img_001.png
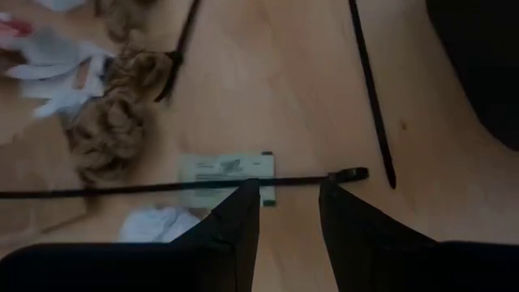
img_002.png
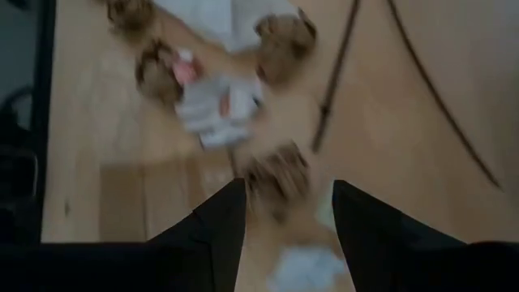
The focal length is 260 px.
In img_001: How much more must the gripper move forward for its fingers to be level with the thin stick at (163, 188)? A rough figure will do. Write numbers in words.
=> Six centimetres
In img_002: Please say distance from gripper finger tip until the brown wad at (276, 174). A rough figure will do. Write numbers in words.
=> Nine centimetres
